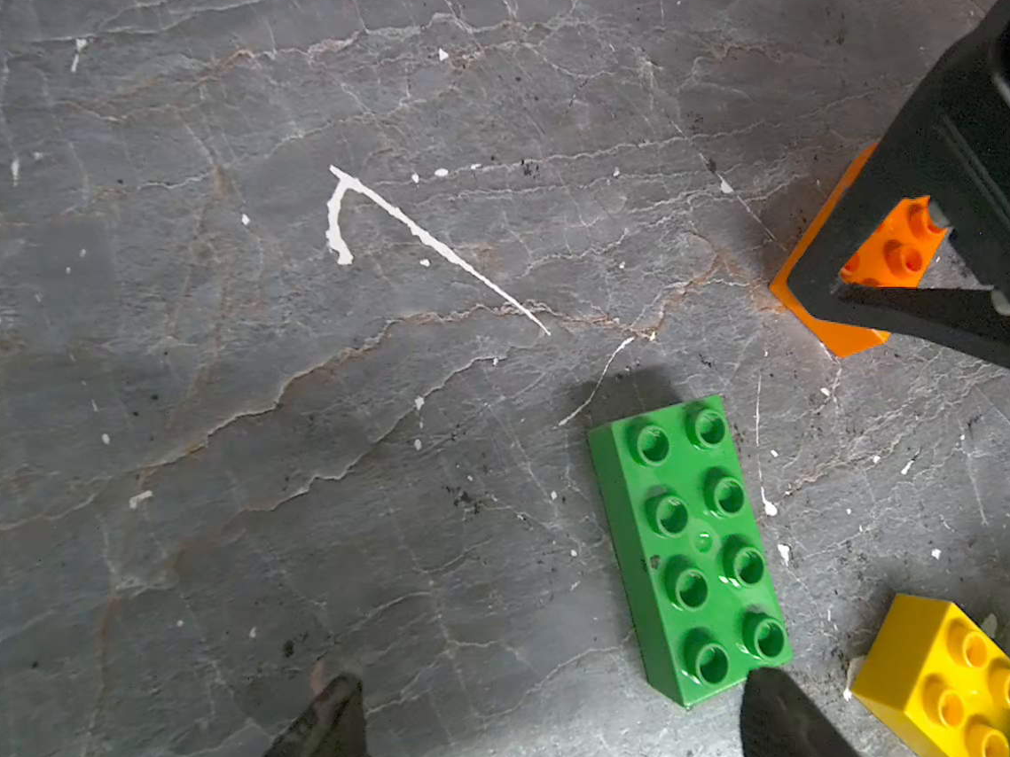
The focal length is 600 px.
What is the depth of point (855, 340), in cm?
18.2
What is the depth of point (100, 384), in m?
0.132
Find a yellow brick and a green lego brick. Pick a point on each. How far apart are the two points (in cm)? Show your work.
Yellow brick: pixel (943, 683), depth ~ 15.3 cm
Green lego brick: pixel (664, 458), depth ~ 14.2 cm
Offset in the image plane ~ 9.2 cm
Depth offset = 15.3 - 14.2 = 1.1 cm
Total distance = sqrt(offset in the image plane**2 + depth offset**2) = sqrt(9.2**2 + 1.1**2) = 9.3 cm
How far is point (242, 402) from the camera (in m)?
0.140
